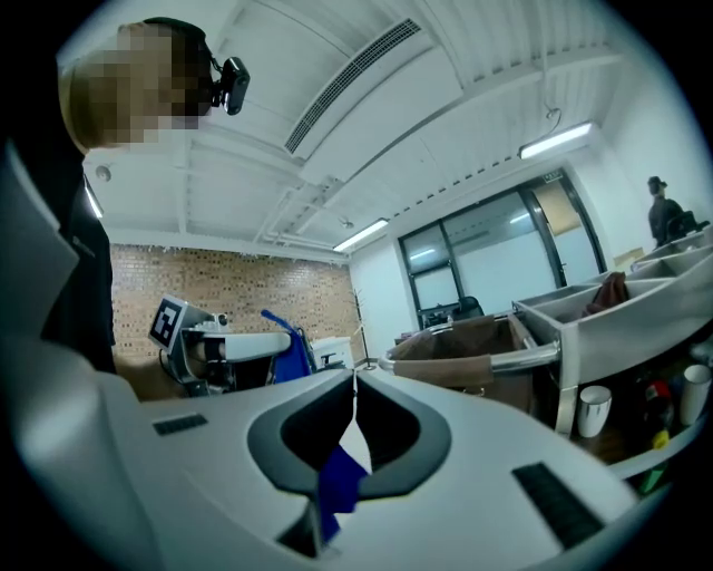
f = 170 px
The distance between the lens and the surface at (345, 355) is 2.70 meters.
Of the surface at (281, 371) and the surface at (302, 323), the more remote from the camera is the surface at (302, 323).
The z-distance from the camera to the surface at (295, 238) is 2.88 meters.
